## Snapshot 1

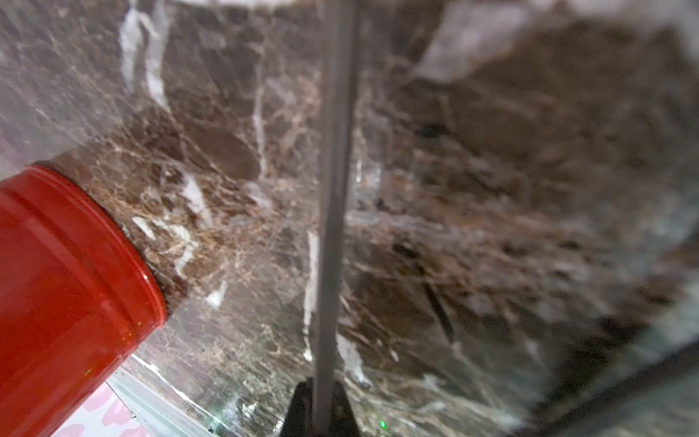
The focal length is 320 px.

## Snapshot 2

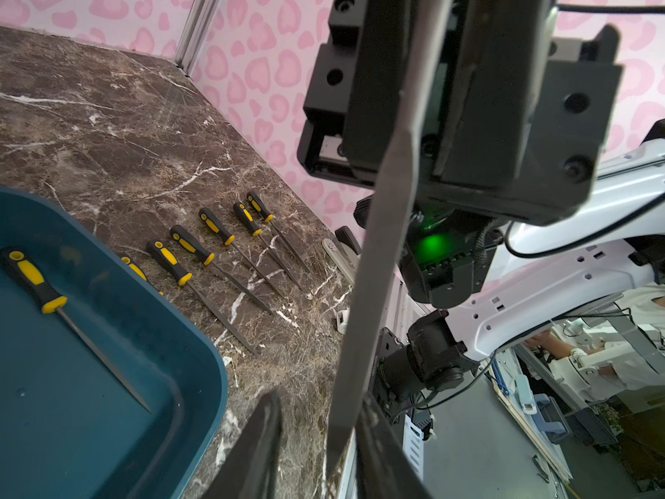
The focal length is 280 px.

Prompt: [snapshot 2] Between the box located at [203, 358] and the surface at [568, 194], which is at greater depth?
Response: box located at [203, 358]

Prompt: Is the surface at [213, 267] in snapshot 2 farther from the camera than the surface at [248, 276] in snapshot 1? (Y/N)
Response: Y

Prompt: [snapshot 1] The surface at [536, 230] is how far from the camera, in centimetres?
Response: 5.2

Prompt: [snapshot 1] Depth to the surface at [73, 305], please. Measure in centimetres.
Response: 10.8

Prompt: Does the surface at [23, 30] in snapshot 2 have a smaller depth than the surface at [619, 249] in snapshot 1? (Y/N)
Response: N

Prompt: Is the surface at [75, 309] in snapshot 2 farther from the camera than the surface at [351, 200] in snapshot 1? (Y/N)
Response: Y

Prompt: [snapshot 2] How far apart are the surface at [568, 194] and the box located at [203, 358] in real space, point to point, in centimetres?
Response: 26.2

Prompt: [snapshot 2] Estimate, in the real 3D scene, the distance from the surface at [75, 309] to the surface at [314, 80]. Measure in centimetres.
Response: 27.7

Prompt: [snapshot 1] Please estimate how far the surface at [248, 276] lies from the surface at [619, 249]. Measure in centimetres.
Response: 8.5

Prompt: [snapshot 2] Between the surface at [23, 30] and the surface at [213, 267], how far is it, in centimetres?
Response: 44.3

